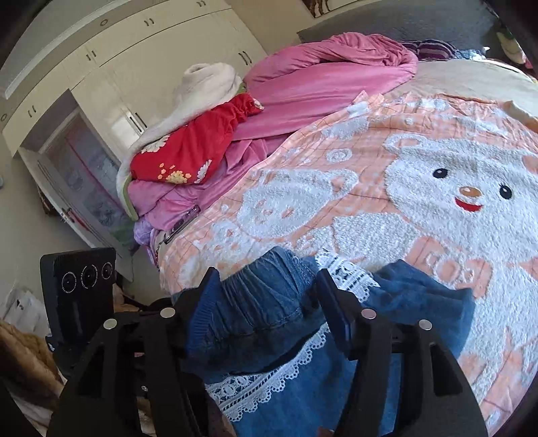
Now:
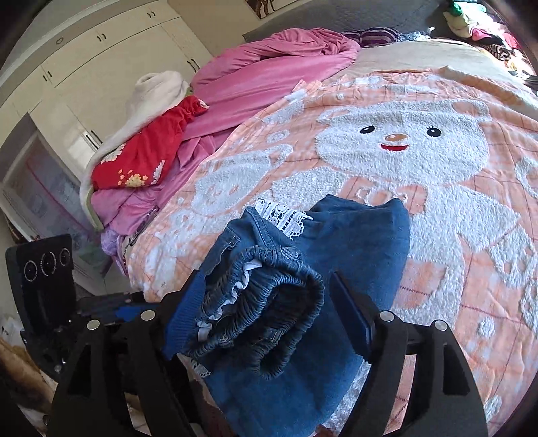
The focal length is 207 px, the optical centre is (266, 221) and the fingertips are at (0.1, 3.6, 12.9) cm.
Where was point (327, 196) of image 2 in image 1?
[399, 261]
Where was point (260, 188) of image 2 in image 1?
[319, 221]
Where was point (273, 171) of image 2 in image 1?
[335, 202]
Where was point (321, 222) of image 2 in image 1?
[390, 294]
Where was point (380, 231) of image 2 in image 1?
[449, 326]
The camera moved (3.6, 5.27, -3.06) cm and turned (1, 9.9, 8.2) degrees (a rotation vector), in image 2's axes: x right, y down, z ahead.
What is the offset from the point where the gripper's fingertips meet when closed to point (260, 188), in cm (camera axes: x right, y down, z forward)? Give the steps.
Same point in image 1: (319, 221)
Lens distortion: small
Corrected for the turn = (319, 221) rotated by (-1, -9.9, -8.2) degrees = (282, 220)
Shift in y = 220 - 188 = 32 px
Pixels from centre = 220 - 221 = -1 px
Depth = (focal length * move down - pixels from centre * move ahead) / shift = (207 * 5.27 - (-1) * (-3.06)) / 32 = (1090.89 - 3.06) / 32 = 1087.83 / 32 = 34.0 cm
Right of the camera = (x - centre x) * depth / focal length = (260 - 266) * 34.0 / 207 = -1.0 cm
Down from the camera = (y - centre y) * depth / focal length = (188 - 221) * 34.0 / 207 = -5.4 cm
From the fingertips = (right, down, depth) - fingertips = (-1.0, -5.4, 34.0) - (0.1, 3.6, 12.9) = (-1.1, -9.0, 21.1) cm
Would the fingertips close on that exact spot? no
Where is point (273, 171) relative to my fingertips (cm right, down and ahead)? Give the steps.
Same point in image 1: (335, 202)
Lens distortion: small
Corrected for the turn = (335, 202) rotated by (-1, -9.9, -8.2) degrees = (294, 200)
Shift in y = 200 - 171 = 29 px
Pixels from centre = 200 - 221 = -21 px
Depth = (focal length * move down - pixels from centre * move ahead) / shift = (207 * 5.27 - (-21) * (-3.06)) / 29 = (1090.89 - 64.26) / 29 = 1026.63 / 29 = 35.4 cm
Right of the camera ~ 1.1 cm
Down from the camera ~ -8.8 cm
From the fingertips = (right, down, depth) - fingertips = (1.1, -8.8, 35.4) - (0.1, 3.6, 12.9) = (1.0, -12.4, 22.5) cm
Would the fingertips close on that exact spot? no
